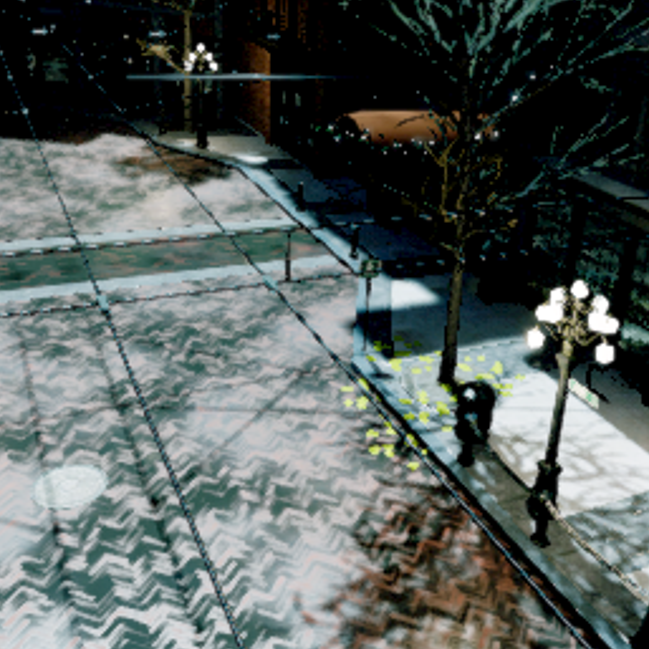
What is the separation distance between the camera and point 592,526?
11.6 m

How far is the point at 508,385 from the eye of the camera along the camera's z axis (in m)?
15.1

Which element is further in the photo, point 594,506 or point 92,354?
point 92,354

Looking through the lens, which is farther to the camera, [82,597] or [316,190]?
[316,190]

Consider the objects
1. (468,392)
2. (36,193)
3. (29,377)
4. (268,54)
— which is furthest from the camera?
(268,54)

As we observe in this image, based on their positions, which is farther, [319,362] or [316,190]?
[316,190]

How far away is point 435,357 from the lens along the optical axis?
16.1 meters

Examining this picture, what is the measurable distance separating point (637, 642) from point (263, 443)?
21.1 feet

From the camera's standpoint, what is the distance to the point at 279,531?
11.6m

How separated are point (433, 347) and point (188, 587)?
755cm

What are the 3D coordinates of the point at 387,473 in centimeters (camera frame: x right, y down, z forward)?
(106, 231, 1287)

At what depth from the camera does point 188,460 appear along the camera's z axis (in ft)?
42.9

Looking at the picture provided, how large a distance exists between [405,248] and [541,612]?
12.6 meters

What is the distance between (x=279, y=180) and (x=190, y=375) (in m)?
12.8

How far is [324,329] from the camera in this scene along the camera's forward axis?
17.3 meters

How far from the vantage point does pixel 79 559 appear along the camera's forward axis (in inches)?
437

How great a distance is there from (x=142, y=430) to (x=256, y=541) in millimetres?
3345

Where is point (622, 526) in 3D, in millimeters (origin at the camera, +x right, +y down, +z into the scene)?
(4376, 2913, 11602)

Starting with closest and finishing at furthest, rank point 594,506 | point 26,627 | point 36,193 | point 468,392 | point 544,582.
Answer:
point 26,627 < point 544,582 < point 594,506 < point 468,392 < point 36,193

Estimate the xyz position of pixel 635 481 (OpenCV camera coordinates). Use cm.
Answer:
(497, 246, 1258)

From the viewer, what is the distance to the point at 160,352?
16.2m

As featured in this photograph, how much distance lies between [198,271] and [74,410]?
637 cm

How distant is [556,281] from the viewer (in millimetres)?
17293
